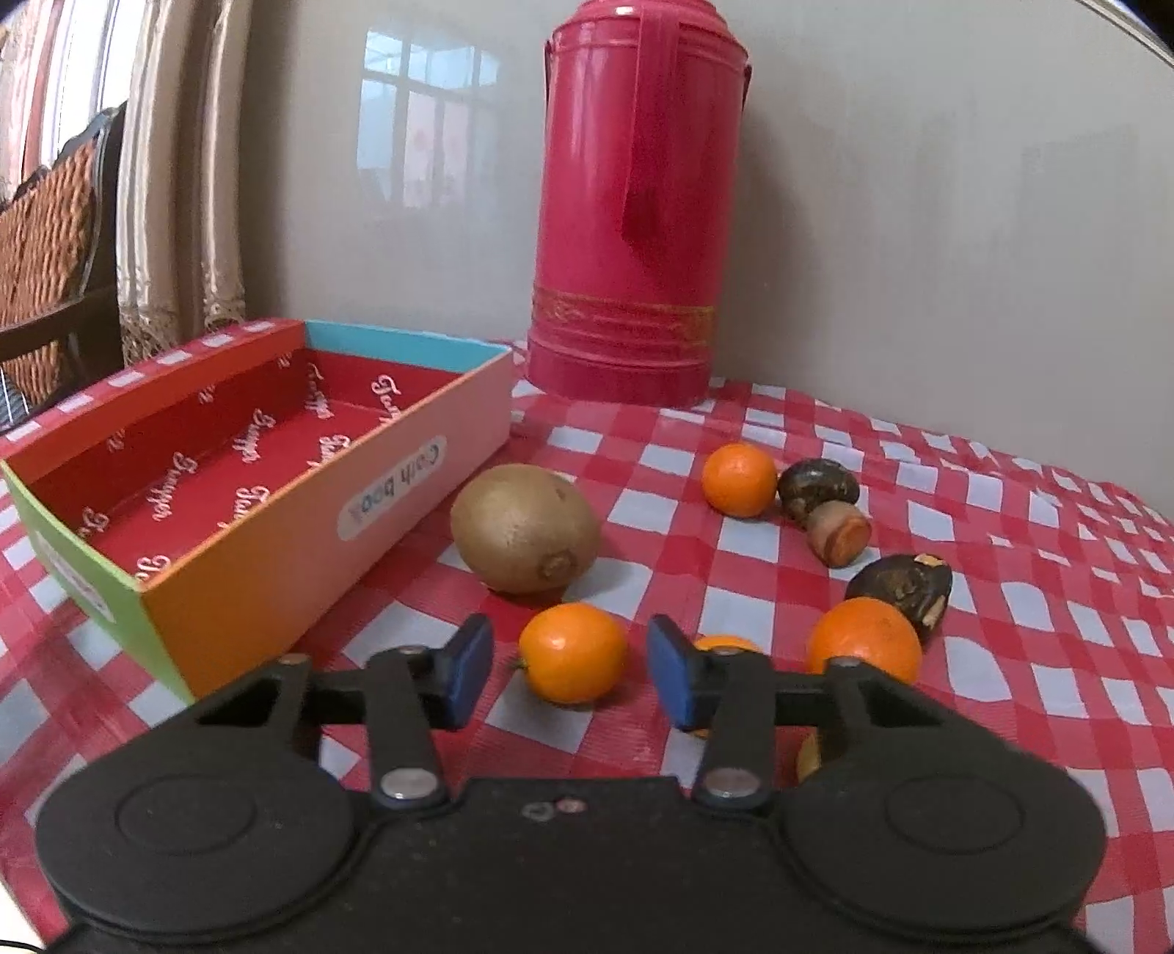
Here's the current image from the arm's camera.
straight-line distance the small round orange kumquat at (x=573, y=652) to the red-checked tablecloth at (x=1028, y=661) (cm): 22.1
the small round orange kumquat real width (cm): 3.4
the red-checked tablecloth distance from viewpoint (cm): 18.3
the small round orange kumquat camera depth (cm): 15.9
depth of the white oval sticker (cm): 21.6
